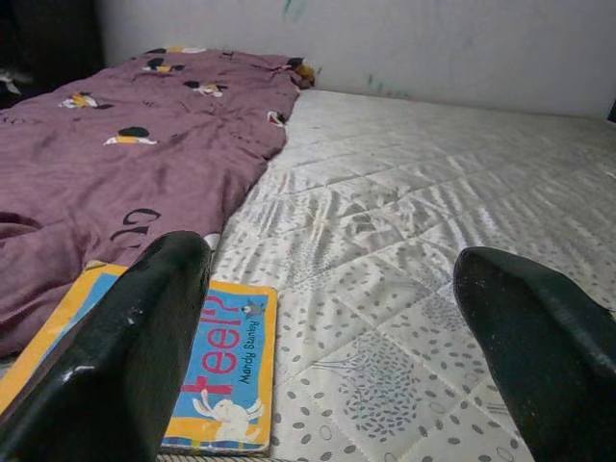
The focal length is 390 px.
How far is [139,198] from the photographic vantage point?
51.5 centimetres

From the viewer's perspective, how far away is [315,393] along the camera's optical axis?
0.309m

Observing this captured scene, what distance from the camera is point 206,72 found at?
1208 millimetres

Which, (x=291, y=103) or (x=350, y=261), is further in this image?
(x=291, y=103)

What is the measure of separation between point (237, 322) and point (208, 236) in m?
0.132

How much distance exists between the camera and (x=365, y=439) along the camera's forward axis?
278 millimetres

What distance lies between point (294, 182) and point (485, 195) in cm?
33.9

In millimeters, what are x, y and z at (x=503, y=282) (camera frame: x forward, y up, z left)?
(80, -11, -40)

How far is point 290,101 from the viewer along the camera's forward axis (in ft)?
3.663

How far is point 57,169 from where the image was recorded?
58.2 cm

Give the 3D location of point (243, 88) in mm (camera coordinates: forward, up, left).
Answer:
(1150, 417, 193)

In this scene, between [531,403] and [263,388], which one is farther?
[263,388]

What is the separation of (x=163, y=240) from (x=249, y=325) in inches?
10.85

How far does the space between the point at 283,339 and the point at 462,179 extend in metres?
0.539

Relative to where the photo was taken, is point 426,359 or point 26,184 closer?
point 426,359

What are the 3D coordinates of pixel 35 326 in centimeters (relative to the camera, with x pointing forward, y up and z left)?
(31.4, -7.9, 22.1)

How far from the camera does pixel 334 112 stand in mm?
1107

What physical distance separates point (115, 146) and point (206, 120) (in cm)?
21.5

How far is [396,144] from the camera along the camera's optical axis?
895mm

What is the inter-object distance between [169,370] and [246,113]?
90.3 centimetres

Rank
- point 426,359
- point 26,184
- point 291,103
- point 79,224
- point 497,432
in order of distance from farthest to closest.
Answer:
point 291,103
point 26,184
point 79,224
point 426,359
point 497,432

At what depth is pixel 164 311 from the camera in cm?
7.0

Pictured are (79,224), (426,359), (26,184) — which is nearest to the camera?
(426,359)
